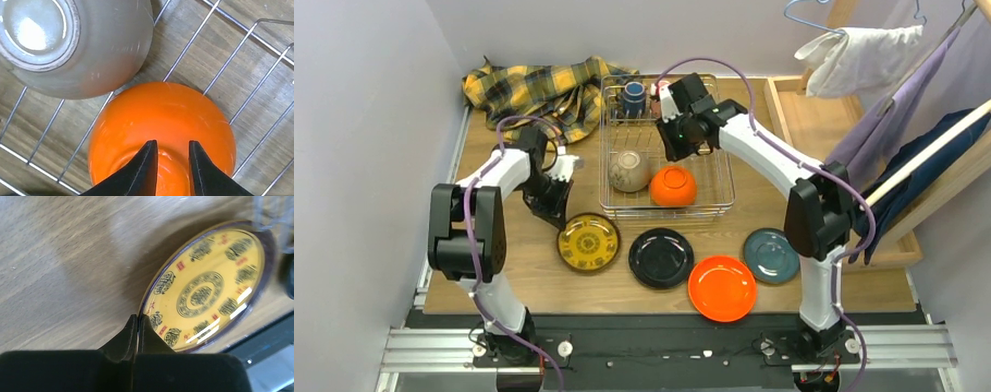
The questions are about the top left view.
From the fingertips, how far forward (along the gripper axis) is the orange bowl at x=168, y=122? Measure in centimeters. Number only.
3.5
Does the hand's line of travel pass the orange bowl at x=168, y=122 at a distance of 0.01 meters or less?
nope
